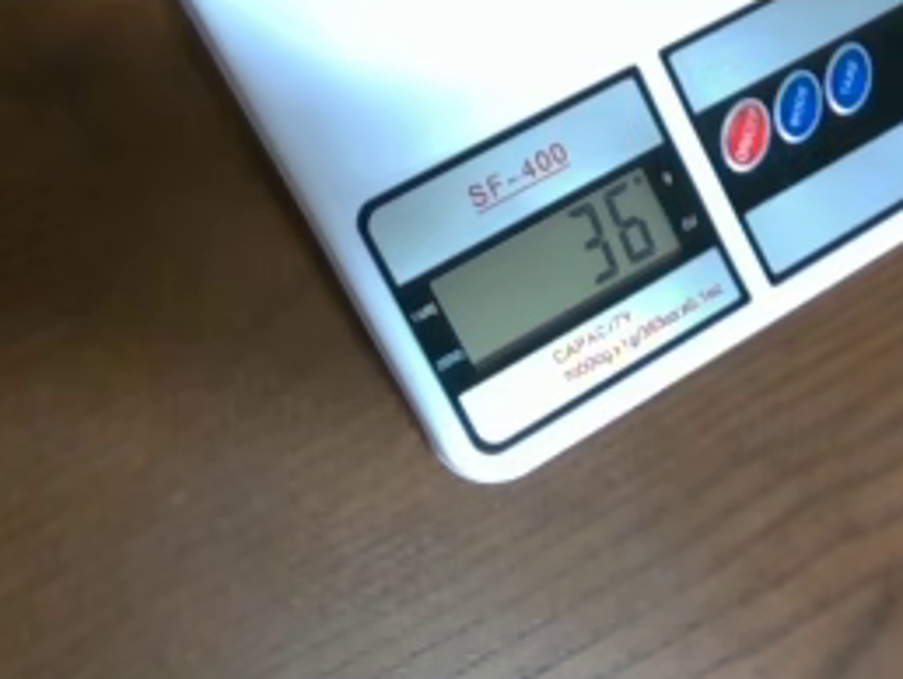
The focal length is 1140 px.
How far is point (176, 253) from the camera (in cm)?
22.8
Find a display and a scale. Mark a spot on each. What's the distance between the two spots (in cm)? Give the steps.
Display: pixel (603, 243), depth ≈ 23.1 cm
Scale: pixel (610, 138), depth ≈ 23.2 cm
Difference across the image ≈ 2.2 cm
Depth difference = 23.2 - 23.1 = 0.1 cm
Total distance = √(difference across the image² + depth difference²) = √(2.2² + 0.1²) = 2.2 cm
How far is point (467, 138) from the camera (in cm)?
22.3
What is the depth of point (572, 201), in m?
0.229
